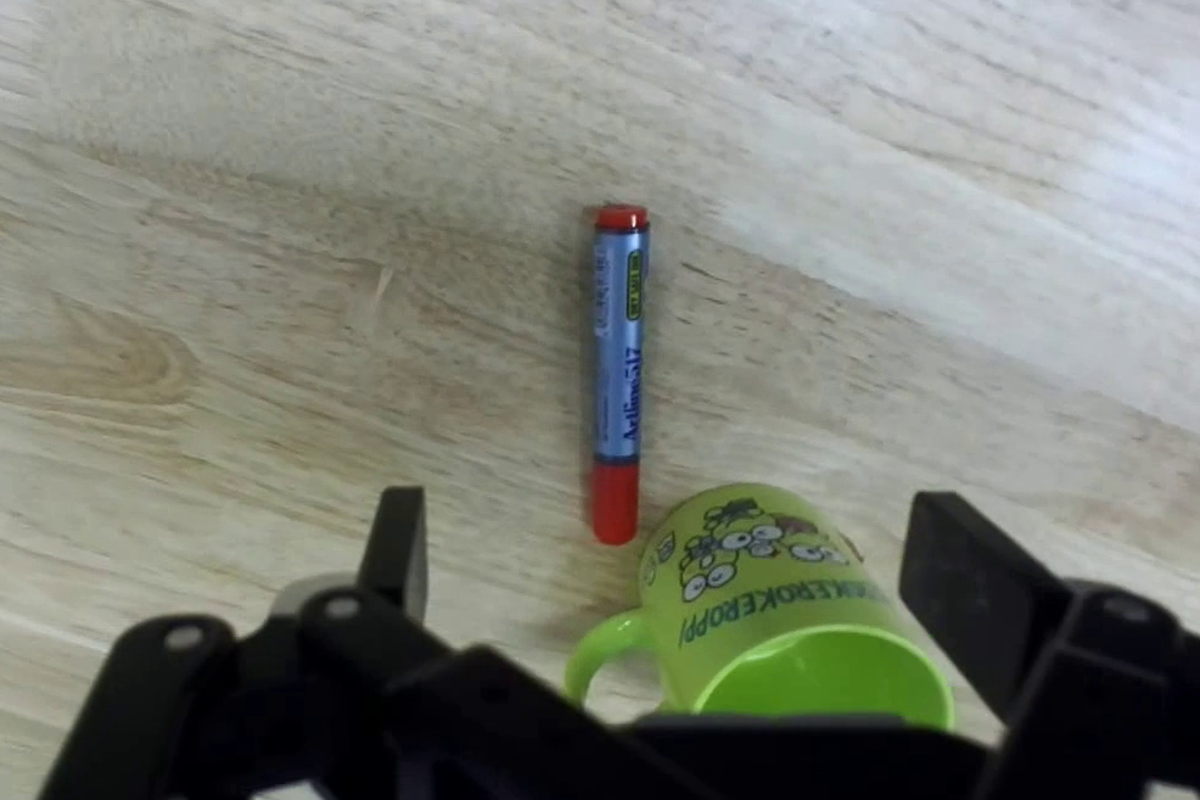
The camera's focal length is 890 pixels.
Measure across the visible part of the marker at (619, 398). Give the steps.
Real span ≈ 13.0 cm
Edges: (618, 543), (621, 205)
Span in pixels = √((621 - 618)² + (543 - 205)²) = 338 px
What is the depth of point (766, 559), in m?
0.303
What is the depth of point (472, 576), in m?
0.369
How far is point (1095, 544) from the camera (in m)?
0.373
